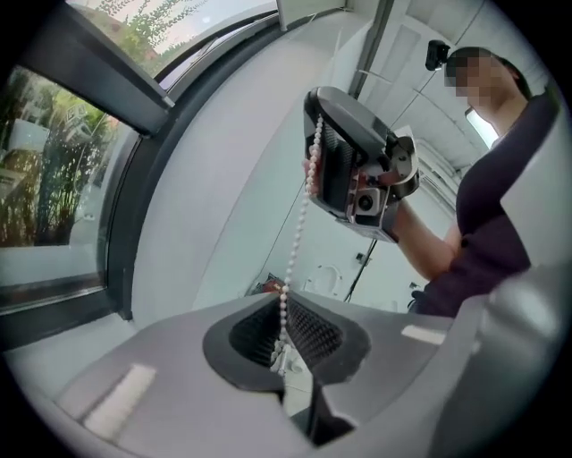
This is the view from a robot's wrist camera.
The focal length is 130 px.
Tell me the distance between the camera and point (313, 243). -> 1.685 meters.
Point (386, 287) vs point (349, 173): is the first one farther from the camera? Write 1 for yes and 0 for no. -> 1
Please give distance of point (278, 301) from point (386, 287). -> 2.329 meters.
